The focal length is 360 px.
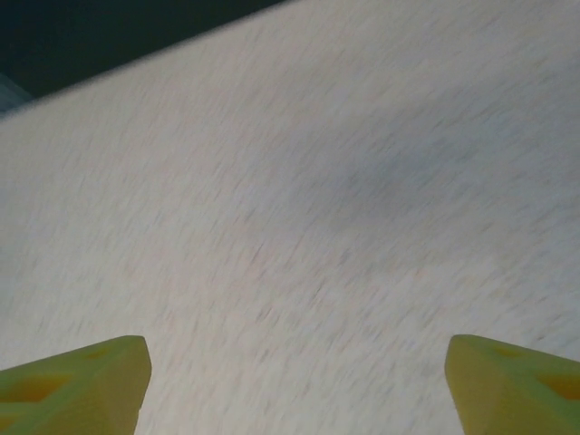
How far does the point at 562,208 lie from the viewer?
0.842 ft

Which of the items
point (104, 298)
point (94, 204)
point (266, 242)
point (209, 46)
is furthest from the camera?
point (209, 46)

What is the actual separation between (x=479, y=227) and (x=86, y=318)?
0.374 m

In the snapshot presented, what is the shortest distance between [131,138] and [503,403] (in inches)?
18.28

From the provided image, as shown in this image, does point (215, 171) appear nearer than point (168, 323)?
No

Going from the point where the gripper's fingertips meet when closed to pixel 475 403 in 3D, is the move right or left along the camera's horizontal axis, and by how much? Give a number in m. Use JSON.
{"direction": "right", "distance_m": 0.040}

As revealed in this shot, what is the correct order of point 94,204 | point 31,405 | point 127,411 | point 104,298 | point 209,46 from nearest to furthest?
1. point 31,405
2. point 127,411
3. point 104,298
4. point 94,204
5. point 209,46

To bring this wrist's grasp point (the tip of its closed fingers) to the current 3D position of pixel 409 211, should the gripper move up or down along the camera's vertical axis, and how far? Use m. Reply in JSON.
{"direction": "up", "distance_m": 0.043}

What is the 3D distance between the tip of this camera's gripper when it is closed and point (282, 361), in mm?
201

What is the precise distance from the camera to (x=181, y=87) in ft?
1.465

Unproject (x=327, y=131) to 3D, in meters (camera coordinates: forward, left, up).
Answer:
(0.349, -0.036, 0.088)

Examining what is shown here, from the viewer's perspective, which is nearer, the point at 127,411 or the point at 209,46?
the point at 127,411

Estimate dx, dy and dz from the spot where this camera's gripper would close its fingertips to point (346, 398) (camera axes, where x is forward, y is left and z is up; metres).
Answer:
(0.162, -0.039, -0.093)

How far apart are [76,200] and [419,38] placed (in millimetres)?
430

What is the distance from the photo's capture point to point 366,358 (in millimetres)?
261

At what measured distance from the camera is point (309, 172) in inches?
13.32

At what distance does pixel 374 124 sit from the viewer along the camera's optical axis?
33.6cm

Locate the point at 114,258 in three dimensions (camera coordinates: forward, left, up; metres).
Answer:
(0.375, 0.188, -0.040)

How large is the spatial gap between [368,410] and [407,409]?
0.026 meters

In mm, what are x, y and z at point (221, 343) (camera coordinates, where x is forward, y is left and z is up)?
(301, 59, -104)

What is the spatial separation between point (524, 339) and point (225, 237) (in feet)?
0.824

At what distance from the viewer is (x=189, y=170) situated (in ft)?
1.273

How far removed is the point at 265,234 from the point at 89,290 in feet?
0.662

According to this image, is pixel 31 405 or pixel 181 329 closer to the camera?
pixel 31 405

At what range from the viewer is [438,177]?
0.971ft

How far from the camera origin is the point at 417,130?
12.56 inches

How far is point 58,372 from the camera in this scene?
0.071 metres
